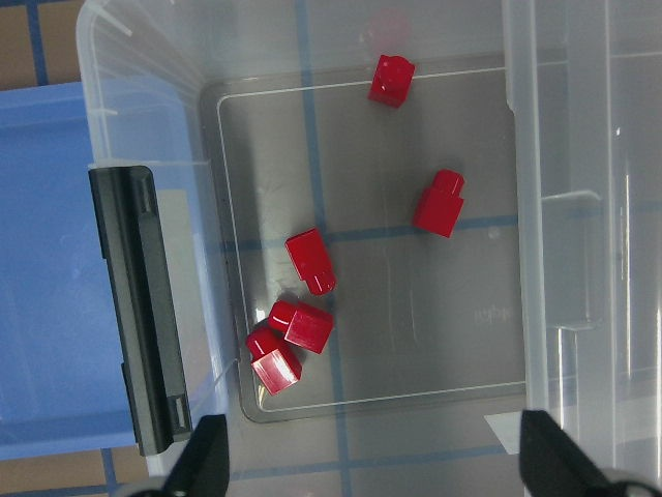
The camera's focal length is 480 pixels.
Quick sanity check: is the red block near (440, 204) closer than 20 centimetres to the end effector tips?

No

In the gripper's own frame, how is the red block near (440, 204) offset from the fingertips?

Right by 7.8 centimetres, up by 6.8 centimetres, forward by 26.6 centimetres

